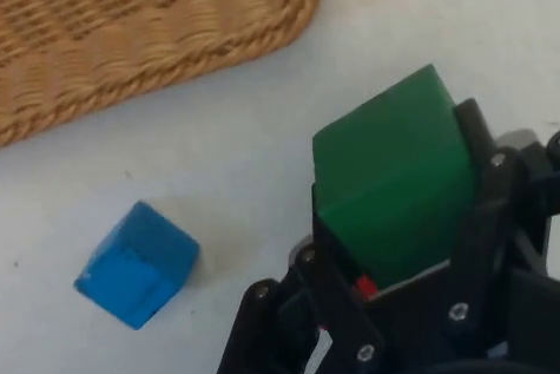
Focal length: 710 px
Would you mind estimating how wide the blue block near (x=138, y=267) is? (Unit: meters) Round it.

0.05 m

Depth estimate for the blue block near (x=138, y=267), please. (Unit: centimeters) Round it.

42 cm

